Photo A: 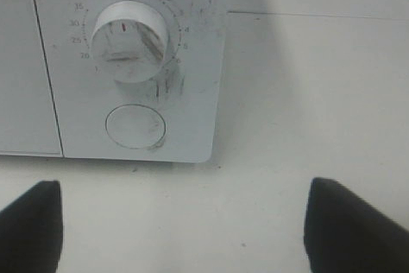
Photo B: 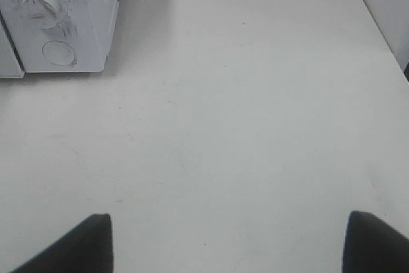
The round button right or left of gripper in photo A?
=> left
